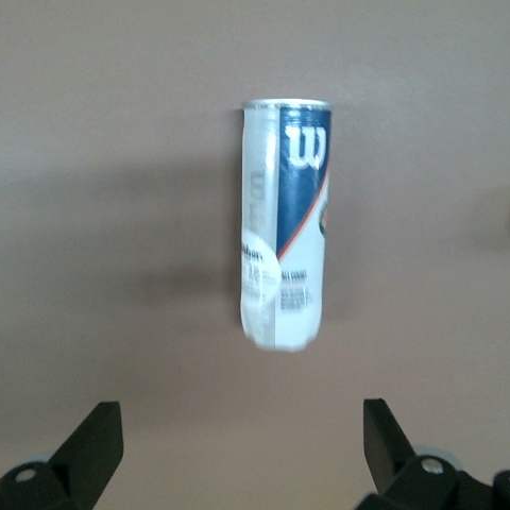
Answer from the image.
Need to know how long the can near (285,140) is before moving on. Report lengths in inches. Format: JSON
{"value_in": 8.3}
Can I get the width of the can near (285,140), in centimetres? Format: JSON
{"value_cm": 7.0}
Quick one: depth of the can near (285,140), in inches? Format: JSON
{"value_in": 12.2}
